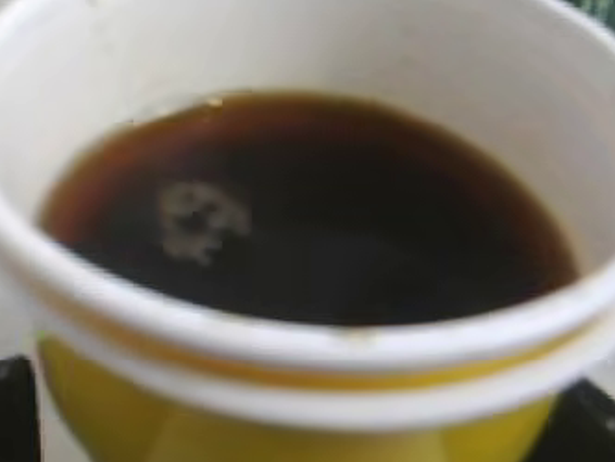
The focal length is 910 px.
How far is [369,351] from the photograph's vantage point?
0.069 metres

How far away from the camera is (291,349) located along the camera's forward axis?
0.067 meters

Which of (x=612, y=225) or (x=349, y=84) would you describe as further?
(x=349, y=84)

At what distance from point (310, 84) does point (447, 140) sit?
19mm

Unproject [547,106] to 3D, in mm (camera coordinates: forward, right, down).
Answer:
(107, 28, -14)

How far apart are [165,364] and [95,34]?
4.9cm

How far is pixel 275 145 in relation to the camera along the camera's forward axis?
115 mm

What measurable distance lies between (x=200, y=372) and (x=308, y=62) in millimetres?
59

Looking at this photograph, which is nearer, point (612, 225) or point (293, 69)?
point (612, 225)

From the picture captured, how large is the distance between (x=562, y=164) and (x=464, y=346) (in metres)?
0.041

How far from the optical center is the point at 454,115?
0.381 feet

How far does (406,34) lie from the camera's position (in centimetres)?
11.5

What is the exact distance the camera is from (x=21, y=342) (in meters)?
0.169

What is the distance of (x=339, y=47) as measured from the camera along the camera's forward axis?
0.117 meters

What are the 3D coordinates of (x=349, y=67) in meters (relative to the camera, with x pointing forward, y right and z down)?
(0.118, 0.005, -0.021)

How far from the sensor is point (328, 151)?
0.378 ft

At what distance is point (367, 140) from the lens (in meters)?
0.117

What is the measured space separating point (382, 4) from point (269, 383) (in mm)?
61

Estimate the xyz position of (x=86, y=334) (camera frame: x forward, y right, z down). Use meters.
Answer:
(0.071, -0.017, 0.008)
